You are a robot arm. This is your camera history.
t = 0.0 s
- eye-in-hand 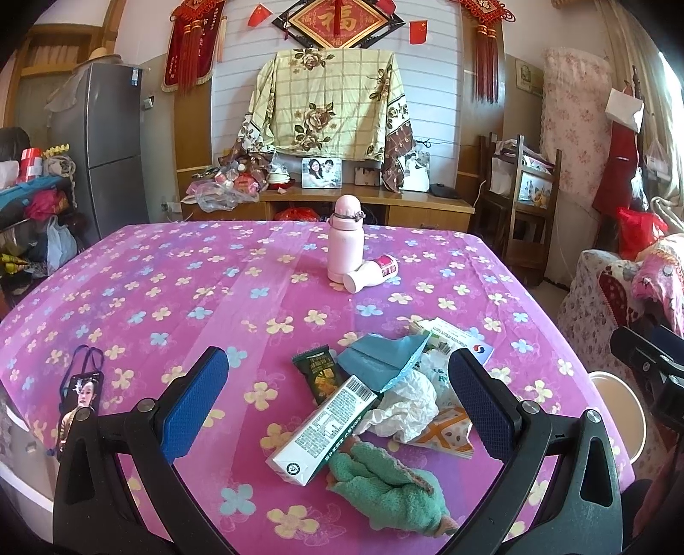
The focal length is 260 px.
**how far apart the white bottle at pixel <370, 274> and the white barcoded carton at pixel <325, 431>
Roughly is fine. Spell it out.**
Three hundred twenty-eight millimetres

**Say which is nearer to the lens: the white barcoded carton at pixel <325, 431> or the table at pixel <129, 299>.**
The white barcoded carton

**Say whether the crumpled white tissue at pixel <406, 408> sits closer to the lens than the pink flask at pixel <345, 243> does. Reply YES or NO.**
YES

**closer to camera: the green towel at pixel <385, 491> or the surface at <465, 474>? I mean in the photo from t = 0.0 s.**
The green towel at pixel <385, 491>

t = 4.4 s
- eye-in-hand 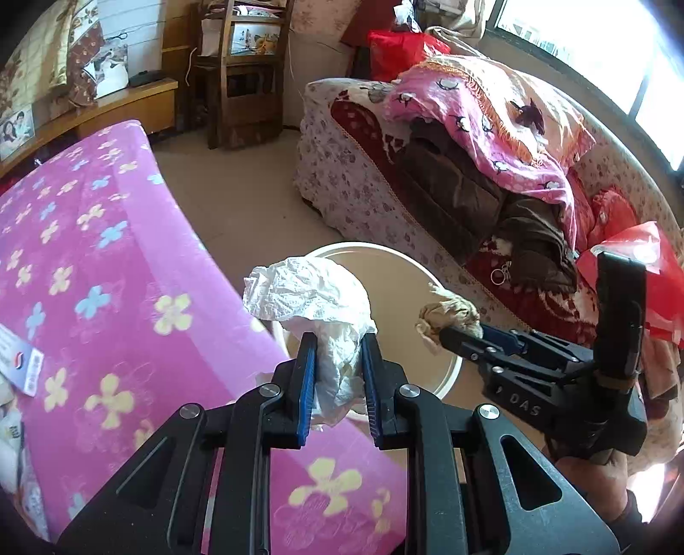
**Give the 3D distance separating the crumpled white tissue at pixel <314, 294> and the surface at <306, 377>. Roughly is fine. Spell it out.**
Forty-two millimetres

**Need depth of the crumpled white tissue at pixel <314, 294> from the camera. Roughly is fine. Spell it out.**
One hundred nineteen millimetres

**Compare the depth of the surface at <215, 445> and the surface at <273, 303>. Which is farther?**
The surface at <273, 303>

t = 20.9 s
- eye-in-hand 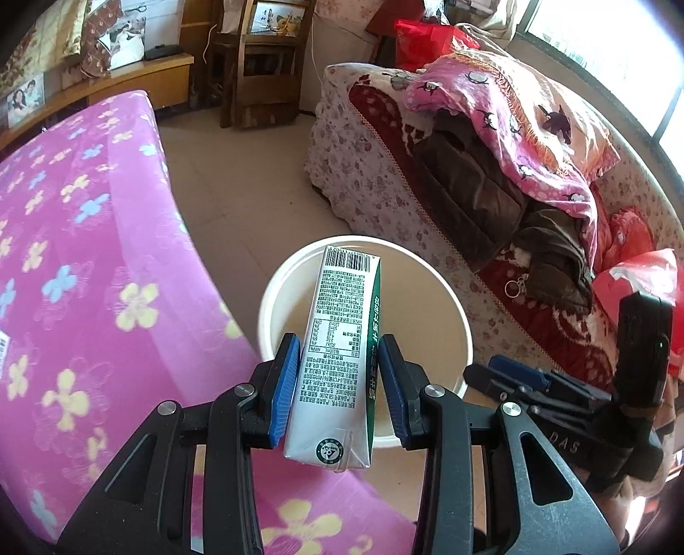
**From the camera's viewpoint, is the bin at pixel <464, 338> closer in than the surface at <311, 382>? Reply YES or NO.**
NO

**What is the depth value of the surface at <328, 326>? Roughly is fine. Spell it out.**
One hundred nineteen millimetres

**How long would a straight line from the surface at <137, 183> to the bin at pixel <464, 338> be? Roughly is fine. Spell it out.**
Four hundred thirty-one millimetres

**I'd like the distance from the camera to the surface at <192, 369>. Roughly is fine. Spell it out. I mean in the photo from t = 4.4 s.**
One hundred sixty-six millimetres

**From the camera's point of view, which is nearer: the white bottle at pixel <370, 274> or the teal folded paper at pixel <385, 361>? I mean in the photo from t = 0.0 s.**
The teal folded paper

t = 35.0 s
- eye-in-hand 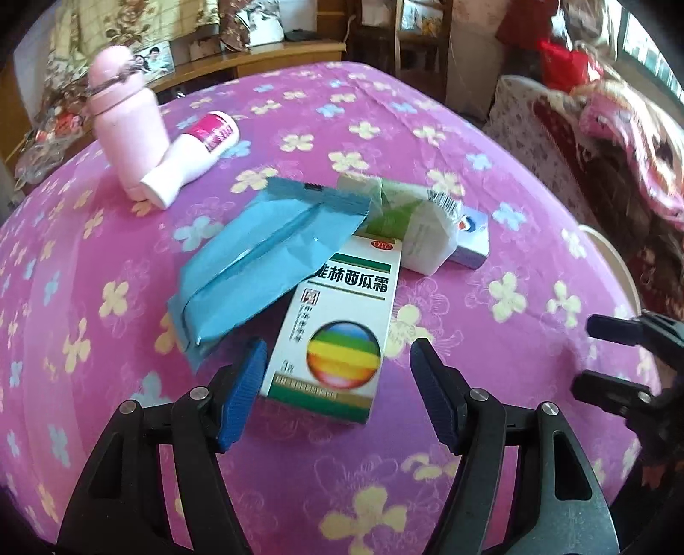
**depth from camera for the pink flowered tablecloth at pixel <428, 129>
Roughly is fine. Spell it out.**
Two hundred ninety-one millimetres

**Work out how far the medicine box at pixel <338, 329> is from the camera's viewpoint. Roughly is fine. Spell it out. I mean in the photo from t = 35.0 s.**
One hundred twenty-two millimetres

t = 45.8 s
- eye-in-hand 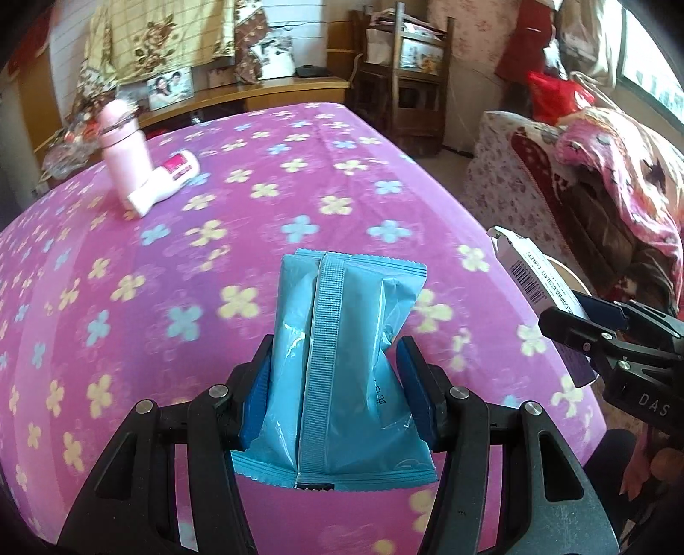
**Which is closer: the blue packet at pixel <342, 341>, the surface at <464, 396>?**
The surface at <464, 396>

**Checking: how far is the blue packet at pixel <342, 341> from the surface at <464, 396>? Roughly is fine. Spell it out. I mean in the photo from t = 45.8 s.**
Fifty millimetres

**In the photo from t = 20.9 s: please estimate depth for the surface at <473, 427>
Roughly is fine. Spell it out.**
Sixty-two millimetres

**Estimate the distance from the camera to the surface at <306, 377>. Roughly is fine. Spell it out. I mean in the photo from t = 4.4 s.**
Eighty-seven millimetres

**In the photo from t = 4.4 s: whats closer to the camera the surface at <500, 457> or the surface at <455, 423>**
The surface at <500, 457>

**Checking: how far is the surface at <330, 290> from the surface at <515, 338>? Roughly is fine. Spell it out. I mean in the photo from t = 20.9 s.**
Five hundred thirty-five millimetres

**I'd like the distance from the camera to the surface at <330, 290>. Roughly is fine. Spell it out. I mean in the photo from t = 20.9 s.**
One hundred thirty-one millimetres

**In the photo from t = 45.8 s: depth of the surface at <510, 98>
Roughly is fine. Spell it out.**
One thousand thirty-two millimetres

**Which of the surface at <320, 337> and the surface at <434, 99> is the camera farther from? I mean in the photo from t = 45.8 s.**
The surface at <434, 99>

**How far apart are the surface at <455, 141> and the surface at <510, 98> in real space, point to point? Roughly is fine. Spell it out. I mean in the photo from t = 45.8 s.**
Four hundred eighty-eight millimetres

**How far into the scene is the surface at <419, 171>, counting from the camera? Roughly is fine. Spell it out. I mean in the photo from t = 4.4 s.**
Five hundred millimetres

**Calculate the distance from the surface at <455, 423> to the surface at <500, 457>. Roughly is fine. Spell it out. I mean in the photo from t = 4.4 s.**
Twenty-one millimetres

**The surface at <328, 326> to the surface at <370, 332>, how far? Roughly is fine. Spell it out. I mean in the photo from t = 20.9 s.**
Twenty millimetres

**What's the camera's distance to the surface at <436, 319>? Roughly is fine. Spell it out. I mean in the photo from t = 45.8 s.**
Two hundred eight millimetres

